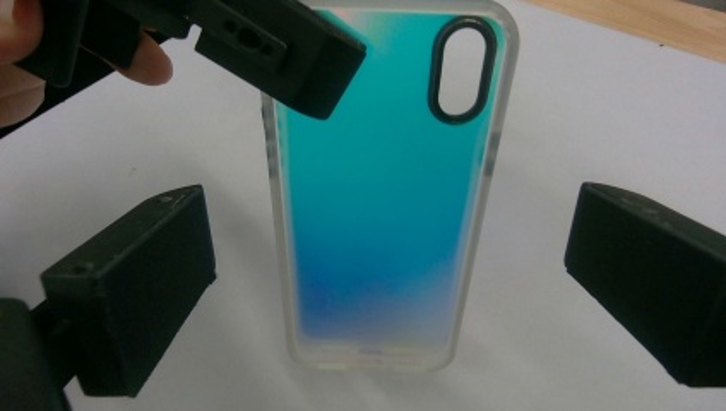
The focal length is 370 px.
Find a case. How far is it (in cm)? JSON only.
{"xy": [386, 197], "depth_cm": 13.3}
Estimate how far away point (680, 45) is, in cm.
32.4
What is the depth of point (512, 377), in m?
0.19
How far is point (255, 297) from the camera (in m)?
0.23
